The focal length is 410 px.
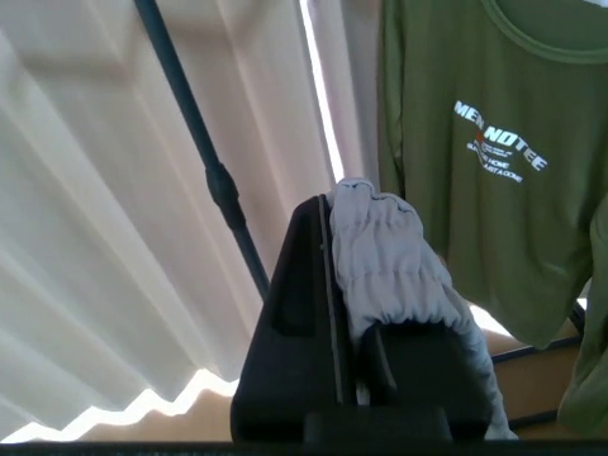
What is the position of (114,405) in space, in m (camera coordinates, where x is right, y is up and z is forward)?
(-0.565, -0.531, 1.242)

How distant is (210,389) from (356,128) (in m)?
0.96

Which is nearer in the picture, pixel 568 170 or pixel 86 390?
pixel 568 170

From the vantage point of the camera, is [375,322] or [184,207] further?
[184,207]

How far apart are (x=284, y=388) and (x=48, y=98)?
0.67 m

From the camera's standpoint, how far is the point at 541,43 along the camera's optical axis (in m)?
0.43

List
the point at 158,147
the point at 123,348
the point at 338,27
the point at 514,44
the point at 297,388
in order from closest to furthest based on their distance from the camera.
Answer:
the point at 297,388 → the point at 514,44 → the point at 338,27 → the point at 158,147 → the point at 123,348

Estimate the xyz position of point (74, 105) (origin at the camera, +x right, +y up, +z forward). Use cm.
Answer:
(-34.1, 18.2, 61.8)

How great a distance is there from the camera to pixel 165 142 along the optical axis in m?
0.73

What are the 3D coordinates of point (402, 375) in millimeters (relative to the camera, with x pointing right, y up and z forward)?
(18, -27, 77)

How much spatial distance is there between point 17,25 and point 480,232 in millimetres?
717

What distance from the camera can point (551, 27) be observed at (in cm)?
42.1

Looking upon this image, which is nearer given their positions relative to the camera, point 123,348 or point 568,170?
point 568,170

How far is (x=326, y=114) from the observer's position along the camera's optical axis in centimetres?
66.9

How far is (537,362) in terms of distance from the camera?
1100 millimetres

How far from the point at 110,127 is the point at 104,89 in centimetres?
6.0

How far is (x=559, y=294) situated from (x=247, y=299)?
69.3 cm

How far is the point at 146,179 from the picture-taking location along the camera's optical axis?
74.4cm

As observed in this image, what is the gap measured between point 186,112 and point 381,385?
443 millimetres

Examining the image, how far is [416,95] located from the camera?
2.003 feet

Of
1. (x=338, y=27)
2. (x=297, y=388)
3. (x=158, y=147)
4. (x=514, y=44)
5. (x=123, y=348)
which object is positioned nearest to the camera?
(x=297, y=388)

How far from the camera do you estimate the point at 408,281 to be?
0.09 meters

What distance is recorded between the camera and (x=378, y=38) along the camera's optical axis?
2.054 feet
